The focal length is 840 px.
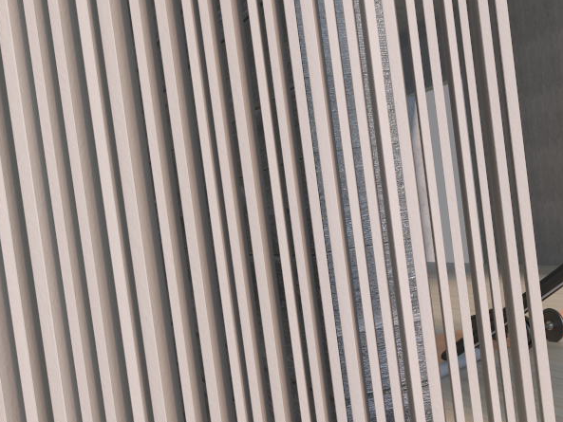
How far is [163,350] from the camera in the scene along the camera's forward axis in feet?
3.41

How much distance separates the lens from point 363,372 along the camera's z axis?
1140mm

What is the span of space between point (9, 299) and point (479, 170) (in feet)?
2.11

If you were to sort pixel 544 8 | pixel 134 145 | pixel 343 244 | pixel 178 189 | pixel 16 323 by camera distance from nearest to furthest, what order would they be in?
pixel 16 323 < pixel 134 145 < pixel 343 244 < pixel 178 189 < pixel 544 8

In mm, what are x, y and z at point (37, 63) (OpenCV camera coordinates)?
(-281, -170, 990)

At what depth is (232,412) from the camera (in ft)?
3.57

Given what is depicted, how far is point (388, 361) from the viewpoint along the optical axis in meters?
1.12

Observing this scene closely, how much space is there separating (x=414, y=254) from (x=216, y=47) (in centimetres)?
38

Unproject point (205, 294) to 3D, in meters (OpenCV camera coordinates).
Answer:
(-0.09, 0.10, 1.04)

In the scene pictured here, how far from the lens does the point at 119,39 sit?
103 cm

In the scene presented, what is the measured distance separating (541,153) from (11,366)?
747cm

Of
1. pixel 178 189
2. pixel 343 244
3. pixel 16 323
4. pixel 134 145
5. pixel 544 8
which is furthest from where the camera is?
pixel 544 8

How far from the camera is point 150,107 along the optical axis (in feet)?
3.37

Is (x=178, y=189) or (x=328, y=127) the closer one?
(x=328, y=127)

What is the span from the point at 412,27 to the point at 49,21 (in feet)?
1.54

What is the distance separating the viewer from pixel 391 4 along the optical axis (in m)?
1.14

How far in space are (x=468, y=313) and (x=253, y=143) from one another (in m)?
0.38

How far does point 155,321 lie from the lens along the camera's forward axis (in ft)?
3.36

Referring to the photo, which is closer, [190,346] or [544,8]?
[190,346]

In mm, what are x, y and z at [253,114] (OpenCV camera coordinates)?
(-36, -127, 1115)

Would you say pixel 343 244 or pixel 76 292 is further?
pixel 343 244

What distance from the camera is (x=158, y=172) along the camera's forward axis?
1.03 meters

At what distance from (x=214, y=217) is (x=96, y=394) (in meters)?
0.26
